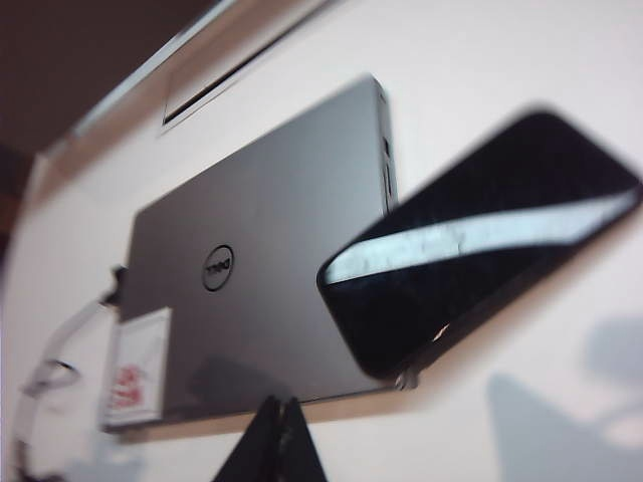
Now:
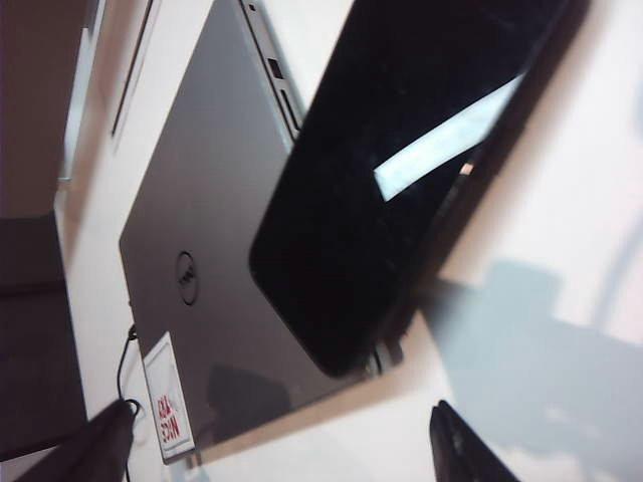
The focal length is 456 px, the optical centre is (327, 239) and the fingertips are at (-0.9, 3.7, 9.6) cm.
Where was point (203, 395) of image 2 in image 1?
[189, 374]
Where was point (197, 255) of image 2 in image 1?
[241, 253]
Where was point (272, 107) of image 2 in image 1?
[379, 174]
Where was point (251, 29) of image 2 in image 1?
[378, 113]
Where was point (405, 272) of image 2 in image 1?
[462, 317]
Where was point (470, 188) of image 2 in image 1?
[528, 277]
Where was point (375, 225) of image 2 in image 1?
[448, 279]
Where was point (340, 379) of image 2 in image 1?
[375, 379]
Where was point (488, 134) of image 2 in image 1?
[558, 245]
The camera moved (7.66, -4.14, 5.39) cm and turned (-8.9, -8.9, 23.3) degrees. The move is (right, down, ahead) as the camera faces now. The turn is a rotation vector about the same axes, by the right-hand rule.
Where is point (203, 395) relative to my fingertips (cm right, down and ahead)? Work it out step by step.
In image 1: (189, 374)
Lens distortion: small
With the camera's turn undone = (189, 374) rotated by (8.9, 8.9, -23.3) degrees = (312, 326)
Parallax in x = 312 − 203 = 109 px
Pixels from centre = 312 − 327 = -15 px
Depth = (focal length × move right − pixels from centre × move ahead) ÷ parallax = (456 × 7.66 − (-15) × 5.39) ÷ 109 = (3492.96 − (-80.85)) ÷ 109 = 3573.81 ÷ 109 = 32.8 cm
Right of the camera = (x − centre x) × depth ÷ focal length = (203 − 327) × 32.8 ÷ 456 = -8.9 cm
Down from the camera = (y − centre y) × depth ÷ focal length = (395 − 239) × 32.8 ÷ 456 = 11.2 cm
Offset = (right, down, depth) − fingertips = (-8.9, 11.2, 32.8) − (-0.9, 3.7, 9.6) = (-8.0, 7.5, 23.2) cm
Between the fingers? no
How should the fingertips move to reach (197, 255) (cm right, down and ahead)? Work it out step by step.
In image 1: (241, 253)
Lens distortion: small
With the camera's turn undone = (241, 253) rotated by (8.9, 8.9, -23.3) degrees = (309, 202)
Parallax in x = 309 − 197 = 112 px
Pixels from centre = 309 − 327 = -18 px
Depth = (focal length × move right − pixels from centre × move ahead) ÷ parallax = (456 × 7.66 − (-18) × 5.39) ÷ 112 = (3492.96 − (-97.02)) ÷ 112 = 3589.98 ÷ 112 = 32.1 cm
Right of the camera = (x − centre x) × depth ÷ focal length = (197 − 327) × 32.1 ÷ 456 = -9.2 cm
Down from the camera = (y − centre y) × depth ÷ focal length = (255 − 239) × 32.1 ÷ 456 = 1.1 cm
Offset = (right, down, depth) − fingertips = (-9.2, 1.1, 32.1) − (-0.9, 3.7, 9.6) = (-8.3, -2.6, 22.5) cm
Between the fingers? no
